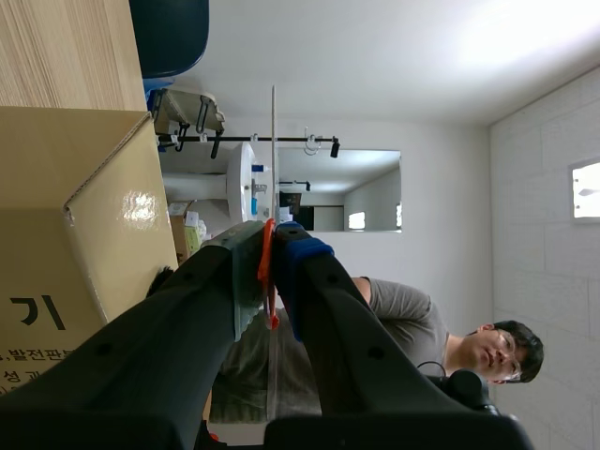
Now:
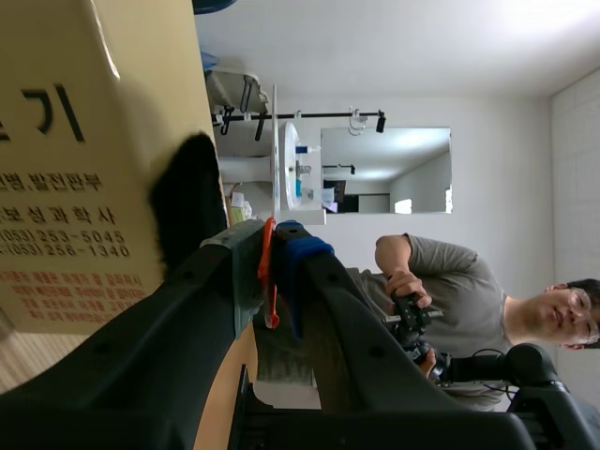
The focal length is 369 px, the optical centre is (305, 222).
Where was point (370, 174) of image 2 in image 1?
[325, 187]
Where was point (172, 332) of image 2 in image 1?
on the gripper
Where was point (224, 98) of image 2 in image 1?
[179, 115]
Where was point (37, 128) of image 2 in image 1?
[22, 322]
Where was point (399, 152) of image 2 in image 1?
[353, 168]
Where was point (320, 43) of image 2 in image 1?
[277, 69]
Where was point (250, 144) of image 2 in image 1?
[206, 161]
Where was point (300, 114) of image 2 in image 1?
[256, 137]
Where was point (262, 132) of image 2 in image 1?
[217, 151]
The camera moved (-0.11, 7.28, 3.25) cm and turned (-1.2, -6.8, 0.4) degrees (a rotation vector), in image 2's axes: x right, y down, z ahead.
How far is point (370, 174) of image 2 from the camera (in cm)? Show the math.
Same point in image 1: (325, 187)
Lens distortion: small
With the camera's turn undone = (325, 187) rotated by (1.2, 6.8, -0.4) degrees = (369, 178)
Shift in y = 178 - 174 = 4 px, too small to triangulate
Estimated depth ≈ 317.2 cm
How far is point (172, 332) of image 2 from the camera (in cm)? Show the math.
Same point in image 1: it moves with the camera, so can't triangulate
Estimated depth ≈ 7.1 cm
